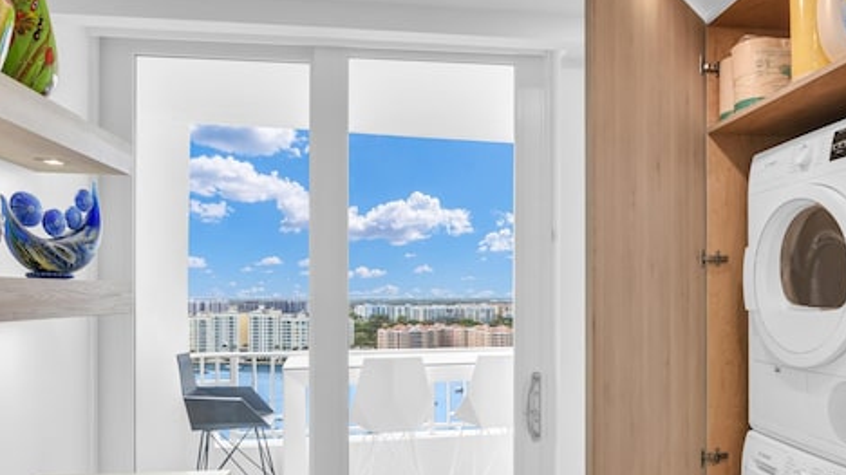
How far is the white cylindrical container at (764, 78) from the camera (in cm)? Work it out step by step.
Opposite edges: (748, 35), (748, 107)
Actual size ~ 19.5 cm
Size in pixels = 107 - 35 = 72 px
Focal length ~ 690 px
Depth = focal length * actual size / size in pixels = 690 * 19.5 / 72 = 186.9 cm
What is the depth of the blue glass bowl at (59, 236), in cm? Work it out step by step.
Opposite edges: (2, 232), (101, 232)
Actual size ~ 24.6 cm
Size in pixels = 101 - 2 = 99 px
Depth = focal length * actual size / size in pixels = 690 * 24.6 / 99 = 171.5 cm
